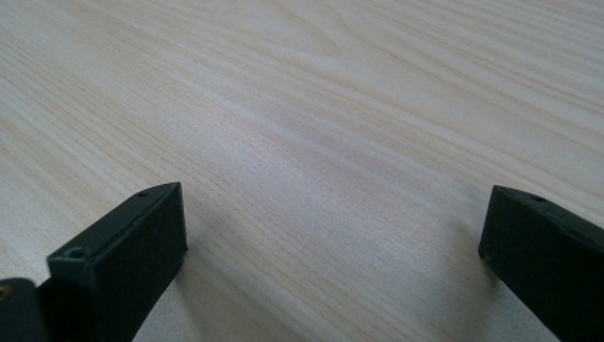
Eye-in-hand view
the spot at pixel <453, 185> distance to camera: 111 mm
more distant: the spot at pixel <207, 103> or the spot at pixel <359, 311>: The spot at pixel <207, 103>
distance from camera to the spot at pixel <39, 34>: 144 mm
